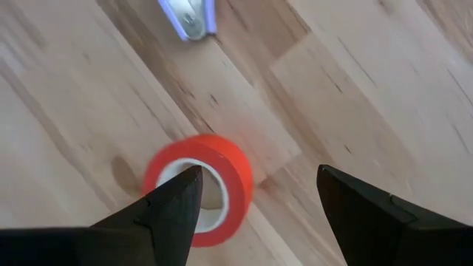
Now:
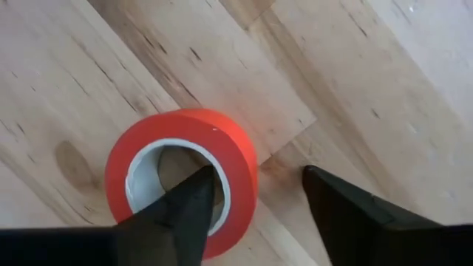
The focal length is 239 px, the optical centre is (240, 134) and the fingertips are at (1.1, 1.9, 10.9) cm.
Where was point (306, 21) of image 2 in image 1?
[295, 78]
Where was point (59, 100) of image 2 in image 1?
[118, 127]
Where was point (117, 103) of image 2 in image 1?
[157, 131]
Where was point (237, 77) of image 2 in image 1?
[243, 116]
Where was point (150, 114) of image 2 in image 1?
[180, 140]
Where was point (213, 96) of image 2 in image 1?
[226, 130]
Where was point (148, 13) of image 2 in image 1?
[183, 70]
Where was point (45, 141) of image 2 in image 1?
[105, 155]
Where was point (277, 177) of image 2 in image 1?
[271, 193]
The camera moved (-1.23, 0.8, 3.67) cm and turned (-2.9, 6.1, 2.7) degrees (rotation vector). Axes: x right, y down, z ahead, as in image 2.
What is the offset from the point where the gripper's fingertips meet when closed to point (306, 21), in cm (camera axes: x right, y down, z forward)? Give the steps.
Match in image 1: (295, 78)
Lens distortion: small
Corrected for the turn = (295, 78) rotated by (2.9, -6.1, -2.7) degrees = (266, 64)
Shift in y = 64 - 21 = 43 px
Pixels from centre = 64 - 134 = -70 px
Depth = (focal length × move down - pixels from centre × move ahead) / shift = (239 × 0.8 - (-70) × 3.67) / 43 = (191.2 - (-256.9)) / 43 = 448.1 / 43 = 10.4 cm
Right of the camera = (x - centre x) × depth / focal length = (306 - 240) × 10.4 / 239 = 2.9 cm
Down from the camera = (y - centre y) × depth / focal length = (21 - 134) × 10.4 / 239 = -4.9 cm
From the fingertips = (right, down, depth) - fingertips = (2.9, -4.9, 10.4) - (1.1, 1.9, 10.9) = (1.8, -6.8, -0.5) cm
Between the fingers? no
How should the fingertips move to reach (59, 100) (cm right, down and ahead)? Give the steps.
Match in image 1: (118, 127)
Lens distortion: small, but the point shifts too little to triangulate reliably
Estimated depth ≈ 11.4 cm
Right of the camera = (x - centre x) × depth / focal length = (59 - 240) × 11.4 / 239 = -8.6 cm
Down from the camera = (y - centre y) × depth / focal length = (100 - 134) × 11.4 / 239 = -1.6 cm
From the fingertips = (right, down, depth) - fingertips = (-8.6, -1.6, 11.4) - (1.1, 1.9, 10.9) = (-9.7, -3.5, 0.5) cm
Between the fingers? no
